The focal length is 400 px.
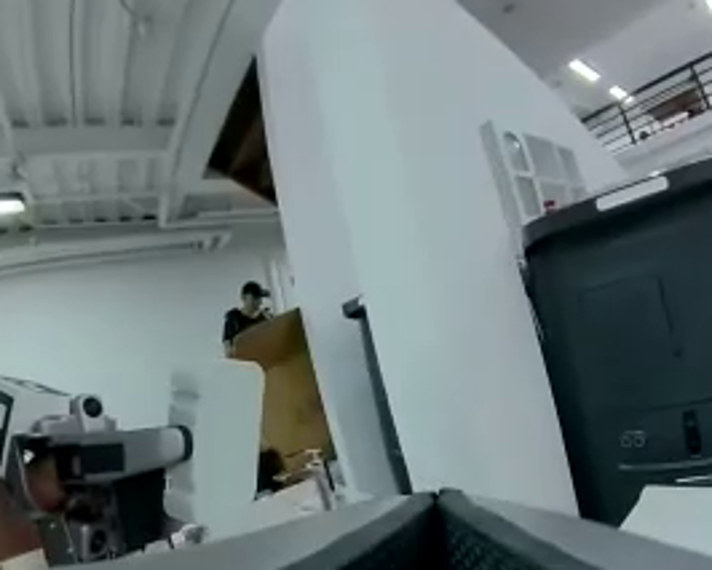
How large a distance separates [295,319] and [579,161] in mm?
2556

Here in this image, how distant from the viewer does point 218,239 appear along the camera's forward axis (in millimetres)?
4051

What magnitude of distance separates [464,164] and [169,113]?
2.50m

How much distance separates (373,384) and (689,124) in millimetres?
6006

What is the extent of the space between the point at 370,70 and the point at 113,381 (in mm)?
3797

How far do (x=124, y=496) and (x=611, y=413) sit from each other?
778mm

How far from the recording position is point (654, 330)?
1.975 ft

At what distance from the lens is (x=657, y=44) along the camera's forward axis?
460.4 cm

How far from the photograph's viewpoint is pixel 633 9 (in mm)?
4255

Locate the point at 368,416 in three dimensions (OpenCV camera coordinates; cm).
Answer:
(3.6, 49.7, 150.1)

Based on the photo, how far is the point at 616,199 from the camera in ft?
1.95

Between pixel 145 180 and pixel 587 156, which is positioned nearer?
pixel 587 156

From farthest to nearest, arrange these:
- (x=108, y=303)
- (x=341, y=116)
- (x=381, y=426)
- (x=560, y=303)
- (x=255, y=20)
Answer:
1. (x=108, y=303)
2. (x=255, y=20)
3. (x=381, y=426)
4. (x=341, y=116)
5. (x=560, y=303)

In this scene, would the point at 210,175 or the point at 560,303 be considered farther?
the point at 210,175

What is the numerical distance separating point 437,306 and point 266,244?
405.2 cm

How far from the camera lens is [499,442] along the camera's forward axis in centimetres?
61.8

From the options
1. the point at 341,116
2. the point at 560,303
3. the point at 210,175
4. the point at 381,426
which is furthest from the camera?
the point at 210,175

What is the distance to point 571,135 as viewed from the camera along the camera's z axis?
2901 mm

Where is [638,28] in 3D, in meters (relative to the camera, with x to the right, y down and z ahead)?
(4.159, -4.080, 4.623)

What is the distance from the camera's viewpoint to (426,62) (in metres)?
0.77

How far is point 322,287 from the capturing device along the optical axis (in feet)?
5.23

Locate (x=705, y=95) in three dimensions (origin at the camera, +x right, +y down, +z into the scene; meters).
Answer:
(4.916, -2.861, 4.154)

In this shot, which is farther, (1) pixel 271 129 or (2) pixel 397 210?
(1) pixel 271 129
